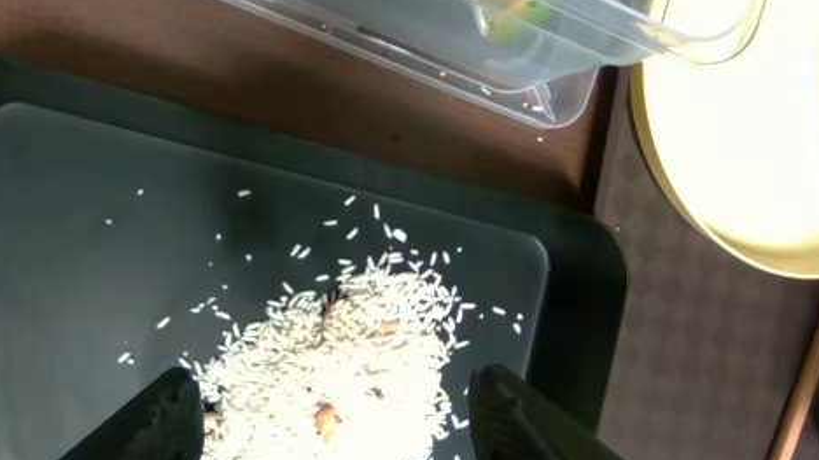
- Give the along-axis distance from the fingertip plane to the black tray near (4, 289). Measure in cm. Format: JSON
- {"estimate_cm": 10.8}
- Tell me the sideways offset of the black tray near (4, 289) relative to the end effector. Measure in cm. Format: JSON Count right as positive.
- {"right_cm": -12.4}
